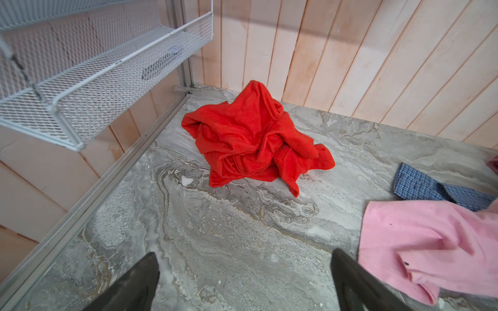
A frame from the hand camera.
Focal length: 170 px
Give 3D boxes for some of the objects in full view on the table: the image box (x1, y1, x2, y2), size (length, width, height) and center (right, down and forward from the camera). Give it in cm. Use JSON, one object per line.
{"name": "red cloth", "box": [182, 81, 335, 197], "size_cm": [29.0, 10.6, 12.8], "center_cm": [0.2, -1.9, 28.0]}

